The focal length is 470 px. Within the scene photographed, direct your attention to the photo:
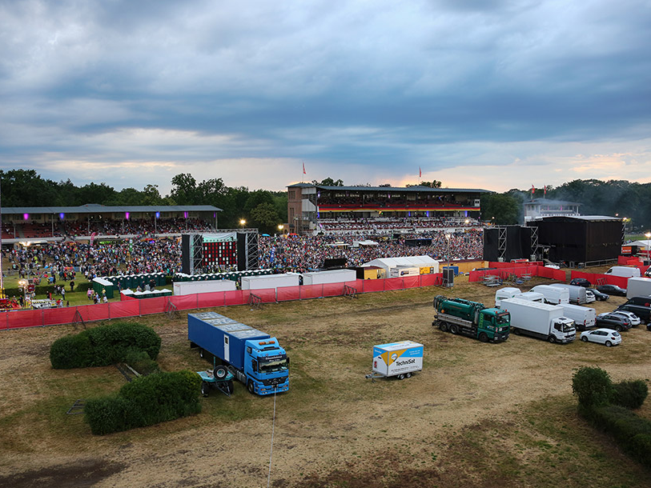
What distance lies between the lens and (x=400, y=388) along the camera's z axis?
68.0ft

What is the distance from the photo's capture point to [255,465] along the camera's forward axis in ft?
45.8

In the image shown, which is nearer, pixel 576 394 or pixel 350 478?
pixel 350 478

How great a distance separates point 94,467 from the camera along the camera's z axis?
1386 centimetres

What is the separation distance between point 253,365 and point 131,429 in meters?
4.99

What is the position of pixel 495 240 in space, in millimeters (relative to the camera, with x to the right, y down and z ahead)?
(21624, -433, 59696)

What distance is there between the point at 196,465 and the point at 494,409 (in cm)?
1130

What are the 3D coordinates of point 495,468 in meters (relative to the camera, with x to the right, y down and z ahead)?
(5.04, 6.68, 13.91)

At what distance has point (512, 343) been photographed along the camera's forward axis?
27727 millimetres

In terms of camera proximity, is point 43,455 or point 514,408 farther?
point 514,408

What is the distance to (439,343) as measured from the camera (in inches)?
1094

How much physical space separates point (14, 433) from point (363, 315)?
2310cm

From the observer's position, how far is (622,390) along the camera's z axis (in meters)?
17.6

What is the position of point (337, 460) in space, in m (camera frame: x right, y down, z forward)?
(0.37, 6.60, 14.32)

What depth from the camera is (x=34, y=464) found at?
1409 cm

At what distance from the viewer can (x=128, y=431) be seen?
16409 mm

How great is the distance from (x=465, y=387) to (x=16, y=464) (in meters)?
16.8

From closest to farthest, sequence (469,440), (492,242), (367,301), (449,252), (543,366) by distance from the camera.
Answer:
(469,440) < (543,366) < (367,301) < (492,242) < (449,252)

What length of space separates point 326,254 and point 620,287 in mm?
34409

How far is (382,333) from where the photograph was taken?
1180 inches

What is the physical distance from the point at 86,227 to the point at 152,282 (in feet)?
130

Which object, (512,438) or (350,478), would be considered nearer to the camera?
(350,478)

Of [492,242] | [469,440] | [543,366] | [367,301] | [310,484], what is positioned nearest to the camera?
[310,484]
